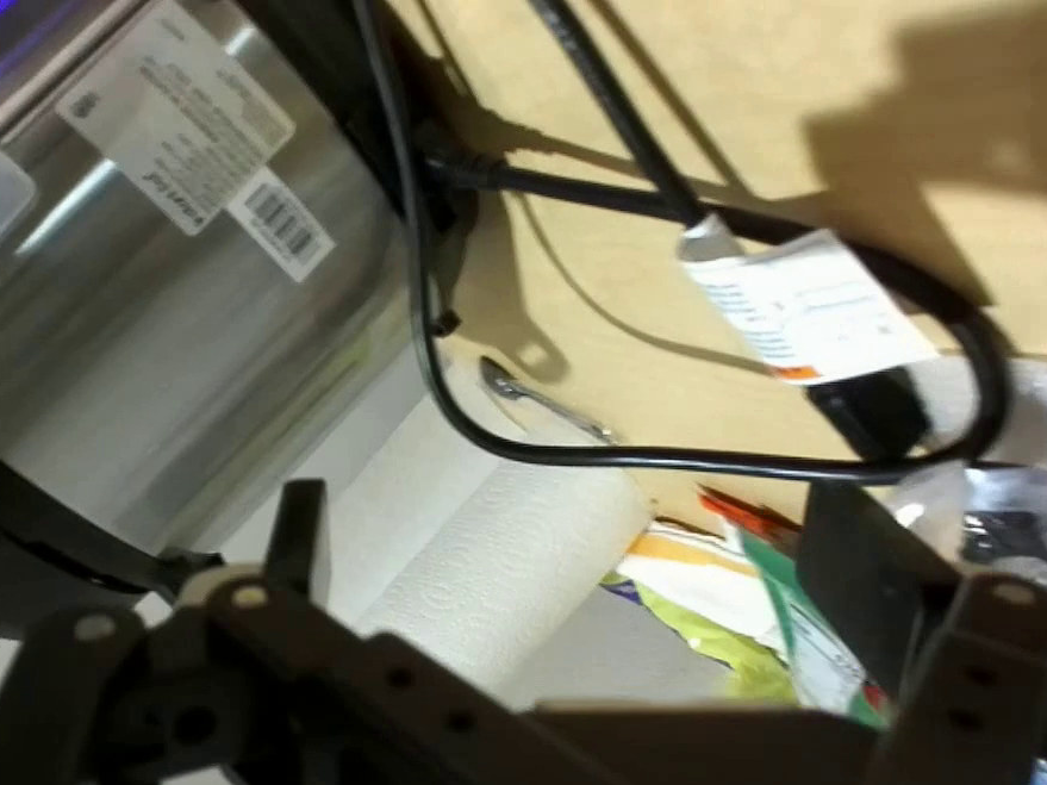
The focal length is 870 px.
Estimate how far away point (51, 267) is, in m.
0.286
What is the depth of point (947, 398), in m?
0.245
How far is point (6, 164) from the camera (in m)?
0.272
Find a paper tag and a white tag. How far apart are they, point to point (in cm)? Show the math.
Paper tag: at (266, 206), depth: about 30.7 cm
White tag: at (166, 105), depth: about 28.9 cm
Difference across the image: about 4.2 cm
Depth difference = 30.7 - 28.9 = 1.8 cm
Straight-line distance = sqrt(difference across the image^2 + depth difference^2) = sqrt(4.2^2 + 1.8^2) = 4.6 cm
